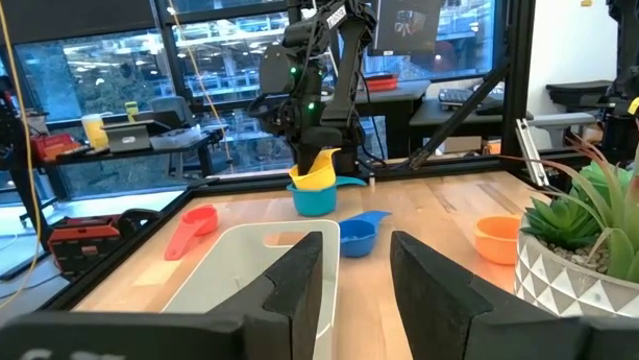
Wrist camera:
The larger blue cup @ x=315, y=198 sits 599 mm from the camera.
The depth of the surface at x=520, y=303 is 62 mm.
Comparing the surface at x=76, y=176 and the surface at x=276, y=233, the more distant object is the surface at x=76, y=176.
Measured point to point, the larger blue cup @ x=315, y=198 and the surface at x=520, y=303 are 539 mm apart.
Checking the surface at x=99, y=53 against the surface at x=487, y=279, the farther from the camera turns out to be the surface at x=99, y=53.
